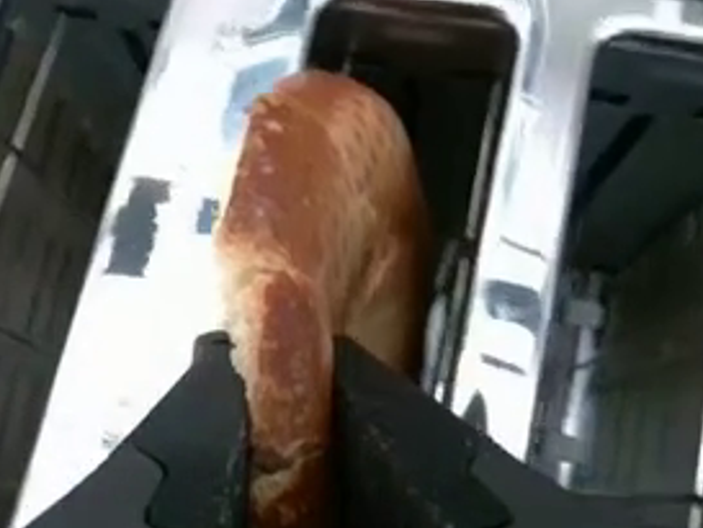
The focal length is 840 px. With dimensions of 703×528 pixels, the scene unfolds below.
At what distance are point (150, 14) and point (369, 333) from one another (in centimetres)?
7.5

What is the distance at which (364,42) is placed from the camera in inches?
5.89

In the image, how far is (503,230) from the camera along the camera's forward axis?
5.20 inches

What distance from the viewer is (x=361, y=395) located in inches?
3.46

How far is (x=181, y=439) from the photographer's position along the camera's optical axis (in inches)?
2.87

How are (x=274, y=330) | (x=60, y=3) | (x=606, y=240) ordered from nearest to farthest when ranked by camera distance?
1. (x=274, y=330)
2. (x=60, y=3)
3. (x=606, y=240)

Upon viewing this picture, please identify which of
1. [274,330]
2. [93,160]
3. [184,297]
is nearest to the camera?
[274,330]

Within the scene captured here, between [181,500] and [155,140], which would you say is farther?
[155,140]

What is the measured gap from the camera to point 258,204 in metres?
0.102

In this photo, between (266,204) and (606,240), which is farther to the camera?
(606,240)

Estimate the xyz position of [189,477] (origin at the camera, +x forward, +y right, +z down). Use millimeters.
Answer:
(66, -13, 17)

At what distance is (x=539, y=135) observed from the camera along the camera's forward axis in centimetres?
13.6

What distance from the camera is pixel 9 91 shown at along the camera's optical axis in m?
0.151

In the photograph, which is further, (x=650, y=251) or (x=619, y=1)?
(x=650, y=251)

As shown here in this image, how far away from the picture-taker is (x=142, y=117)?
0.136 meters

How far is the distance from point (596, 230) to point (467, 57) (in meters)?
0.081

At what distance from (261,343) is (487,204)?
0.056 metres

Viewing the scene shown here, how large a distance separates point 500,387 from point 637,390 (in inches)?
3.29

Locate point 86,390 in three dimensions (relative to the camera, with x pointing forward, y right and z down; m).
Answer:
(0.125, -0.041, 0.020)

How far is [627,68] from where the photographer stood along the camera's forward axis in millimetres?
148

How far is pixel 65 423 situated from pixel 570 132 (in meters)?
0.090

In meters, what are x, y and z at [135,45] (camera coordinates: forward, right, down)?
(0.164, -0.044, -0.045)

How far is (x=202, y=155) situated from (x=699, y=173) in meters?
0.100
